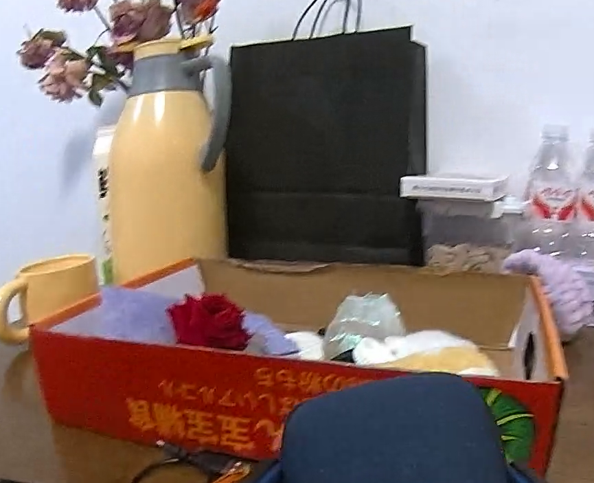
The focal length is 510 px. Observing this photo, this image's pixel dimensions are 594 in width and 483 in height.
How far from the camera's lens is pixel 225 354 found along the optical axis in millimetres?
252

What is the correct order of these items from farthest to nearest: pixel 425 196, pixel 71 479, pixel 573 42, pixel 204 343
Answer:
pixel 573 42
pixel 425 196
pixel 204 343
pixel 71 479

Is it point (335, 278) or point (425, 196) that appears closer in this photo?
point (335, 278)

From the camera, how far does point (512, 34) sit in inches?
23.81

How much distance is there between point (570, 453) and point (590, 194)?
40.1 cm

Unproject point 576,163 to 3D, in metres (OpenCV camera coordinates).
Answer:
(0.350, -0.115, 0.584)

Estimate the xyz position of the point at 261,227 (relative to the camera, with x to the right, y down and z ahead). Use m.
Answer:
(-0.047, -0.019, 0.668)

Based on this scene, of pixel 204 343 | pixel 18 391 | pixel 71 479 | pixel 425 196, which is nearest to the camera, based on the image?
pixel 71 479

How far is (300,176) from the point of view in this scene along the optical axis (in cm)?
63.9

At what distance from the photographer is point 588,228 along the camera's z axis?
554mm

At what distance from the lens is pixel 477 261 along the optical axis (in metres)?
0.54

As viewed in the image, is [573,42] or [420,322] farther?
[573,42]

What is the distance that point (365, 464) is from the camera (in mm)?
114

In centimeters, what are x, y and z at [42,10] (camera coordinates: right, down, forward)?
(-57.7, -53.0, 94.8)

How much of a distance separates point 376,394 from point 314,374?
0.11 meters

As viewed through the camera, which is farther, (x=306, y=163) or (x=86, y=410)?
(x=306, y=163)

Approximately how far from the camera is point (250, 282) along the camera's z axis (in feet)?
1.65

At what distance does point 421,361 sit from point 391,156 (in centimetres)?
35.4

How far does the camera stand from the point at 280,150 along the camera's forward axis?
65.0 centimetres

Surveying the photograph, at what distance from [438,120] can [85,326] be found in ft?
1.68

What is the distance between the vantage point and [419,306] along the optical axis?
0.44m

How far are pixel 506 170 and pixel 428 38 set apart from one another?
0.21 m

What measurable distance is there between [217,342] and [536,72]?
1.749 ft
